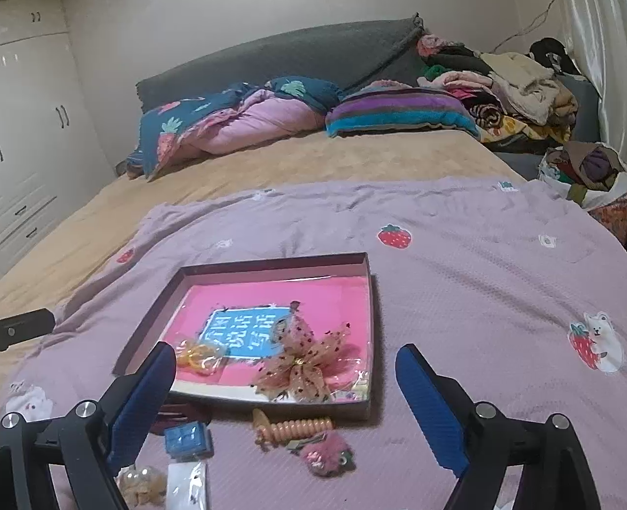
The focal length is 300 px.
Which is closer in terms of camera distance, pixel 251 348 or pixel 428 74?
pixel 251 348

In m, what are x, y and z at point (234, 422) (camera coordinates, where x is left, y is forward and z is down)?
(0.077, 0.264, 0.171)

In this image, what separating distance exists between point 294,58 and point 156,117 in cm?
104.9

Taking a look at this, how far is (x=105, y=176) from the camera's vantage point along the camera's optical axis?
232.8 centimetres

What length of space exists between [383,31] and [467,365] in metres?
2.086

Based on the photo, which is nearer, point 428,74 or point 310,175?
point 310,175

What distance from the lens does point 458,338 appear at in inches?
11.92

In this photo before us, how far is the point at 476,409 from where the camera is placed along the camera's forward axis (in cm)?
7.0

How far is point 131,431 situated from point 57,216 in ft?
8.787

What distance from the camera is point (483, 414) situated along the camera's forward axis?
6.8 cm

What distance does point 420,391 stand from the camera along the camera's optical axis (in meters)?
0.092

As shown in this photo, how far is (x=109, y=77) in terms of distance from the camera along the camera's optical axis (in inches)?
74.35

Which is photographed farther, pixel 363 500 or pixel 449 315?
pixel 449 315

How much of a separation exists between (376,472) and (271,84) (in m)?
1.495

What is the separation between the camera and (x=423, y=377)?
0.091 metres

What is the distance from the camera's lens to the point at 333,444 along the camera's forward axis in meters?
0.211

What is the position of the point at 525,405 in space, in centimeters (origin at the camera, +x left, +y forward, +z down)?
(-21.5, 21.4, 14.3)

